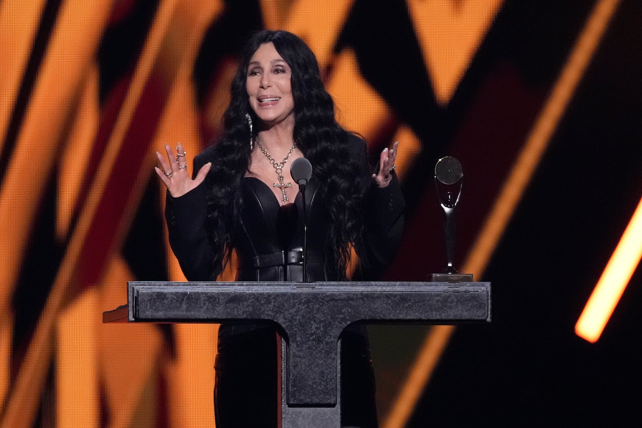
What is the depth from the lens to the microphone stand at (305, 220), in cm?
2382.3
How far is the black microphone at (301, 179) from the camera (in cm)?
2386.5
